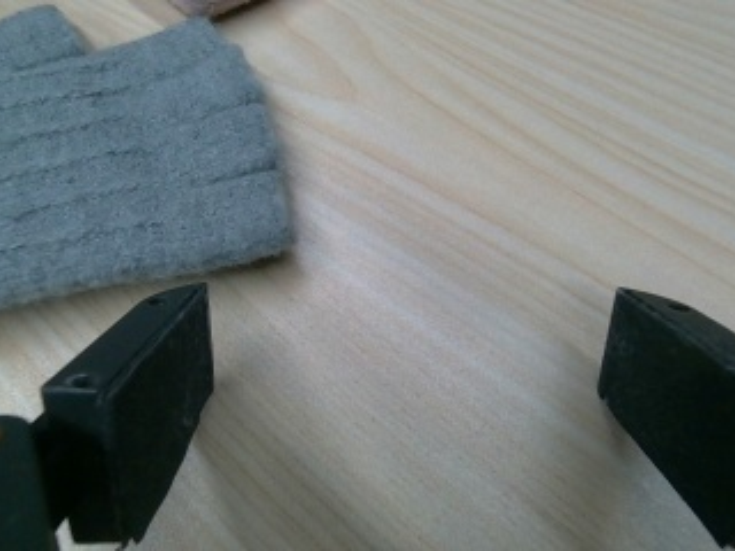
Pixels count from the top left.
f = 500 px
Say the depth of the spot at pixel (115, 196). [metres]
The spot at pixel (115, 196) appears at a camera distance of 0.11 metres.
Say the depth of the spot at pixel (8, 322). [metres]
The spot at pixel (8, 322) appears at a camera distance of 0.11 metres.
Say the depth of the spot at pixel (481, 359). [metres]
The spot at pixel (481, 359) appears at a camera distance of 0.11 metres.
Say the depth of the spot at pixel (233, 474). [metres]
The spot at pixel (233, 474) appears at a camera distance of 0.09 metres.
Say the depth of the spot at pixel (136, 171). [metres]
The spot at pixel (136, 171) appears at a camera distance of 0.12 metres.
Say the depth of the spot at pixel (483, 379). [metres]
The spot at pixel (483, 379) appears at a camera distance of 0.10 metres.
